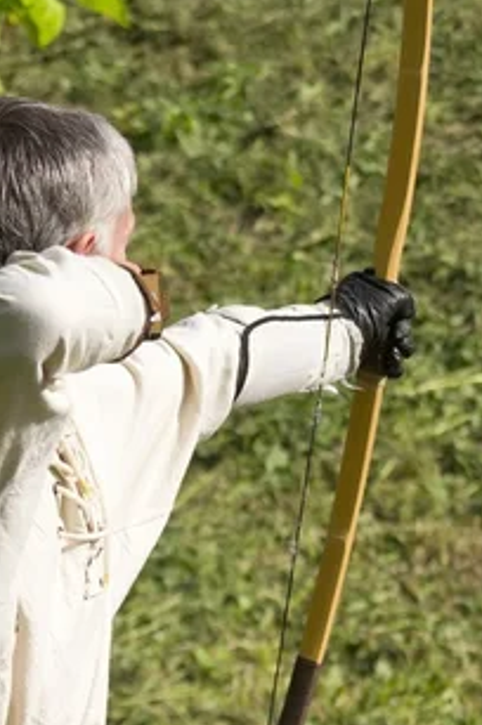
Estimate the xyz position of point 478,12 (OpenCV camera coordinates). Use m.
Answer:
(0.79, -1.16, 15.93)

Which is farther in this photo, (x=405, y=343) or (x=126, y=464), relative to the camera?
(x=405, y=343)

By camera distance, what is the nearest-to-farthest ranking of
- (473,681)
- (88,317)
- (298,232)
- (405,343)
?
(88,317), (405,343), (473,681), (298,232)

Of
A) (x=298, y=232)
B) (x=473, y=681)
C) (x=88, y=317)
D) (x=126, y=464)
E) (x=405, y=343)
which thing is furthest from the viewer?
(x=298, y=232)

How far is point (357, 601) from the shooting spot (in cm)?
1300

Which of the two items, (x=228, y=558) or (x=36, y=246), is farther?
(x=228, y=558)

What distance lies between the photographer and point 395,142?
7.60 meters

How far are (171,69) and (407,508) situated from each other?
3089 mm

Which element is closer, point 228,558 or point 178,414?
point 178,414

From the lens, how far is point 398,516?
44.1 ft

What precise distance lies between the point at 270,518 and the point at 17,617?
8.53m

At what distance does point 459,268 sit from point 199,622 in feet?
6.35

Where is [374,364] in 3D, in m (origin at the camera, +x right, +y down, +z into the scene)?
(0.19, 0.00, 6.78)

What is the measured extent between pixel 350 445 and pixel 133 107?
8.44m

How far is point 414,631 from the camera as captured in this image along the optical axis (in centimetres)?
1275

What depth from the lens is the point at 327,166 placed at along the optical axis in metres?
15.4

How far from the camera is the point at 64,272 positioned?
4.56 meters

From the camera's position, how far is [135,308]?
4.66 metres

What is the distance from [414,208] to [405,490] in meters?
1.61

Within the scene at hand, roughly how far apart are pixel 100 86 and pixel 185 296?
1.51m

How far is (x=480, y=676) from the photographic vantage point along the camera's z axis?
1243 cm

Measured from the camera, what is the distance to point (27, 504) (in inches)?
193

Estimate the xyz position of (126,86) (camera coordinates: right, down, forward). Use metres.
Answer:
(-0.39, -0.93, 16.10)
